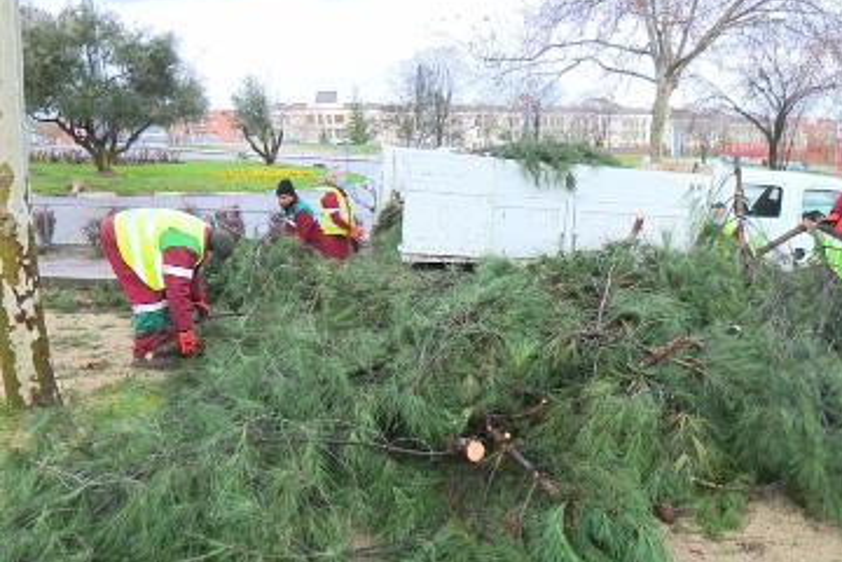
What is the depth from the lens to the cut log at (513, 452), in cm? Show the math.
Edges: (485, 420), (552, 497)
True size across the line of sight ≈ 40.7 cm
Size in pixels = √((552 - 485)² + (497 - 420)²) = 102 px
Focal length ≈ 850 px
Distance = focal length · true size / size in pixels = 850 · 40.7 / 102 = 339.2 cm
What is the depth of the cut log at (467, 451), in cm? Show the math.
Edges: (452, 447), (486, 447)
True size across the line of sight ≈ 13.3 cm
Size in pixels = 486 - 452 = 34 px
Distance = focal length · true size / size in pixels = 850 · 13.3 / 34 = 332.5 cm
